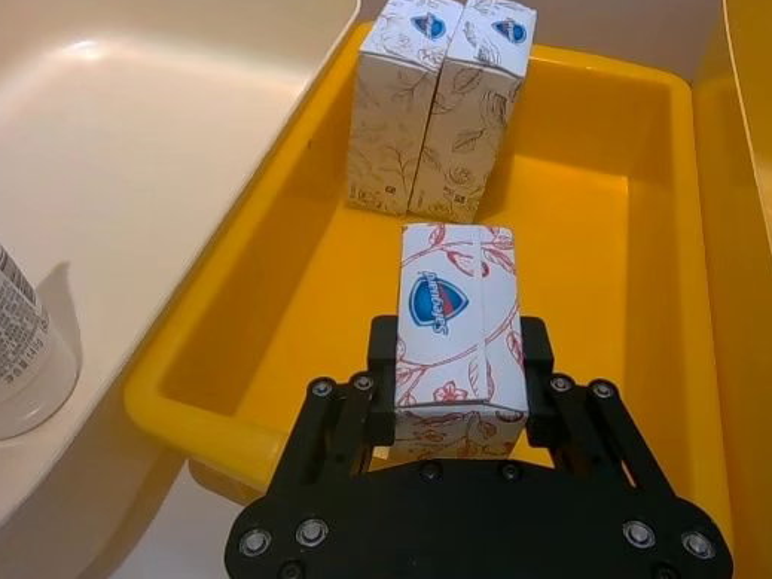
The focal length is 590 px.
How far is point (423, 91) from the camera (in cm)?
25.3
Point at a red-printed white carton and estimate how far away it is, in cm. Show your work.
Pixel: (460, 377)
Edge pixels: (398, 340), (520, 346)
Apparent size = sqrt((520 - 398)**2 + (346 - 340)**2) = 122 px
Physical size ~ 3.2 cm
Distance = focal length * physical size / apparent size = 590 * 3.2 / 122 = 15.5 cm
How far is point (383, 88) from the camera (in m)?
0.255
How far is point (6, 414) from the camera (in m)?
0.221
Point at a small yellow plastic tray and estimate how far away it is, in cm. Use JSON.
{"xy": [592, 183], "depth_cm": 34.6}
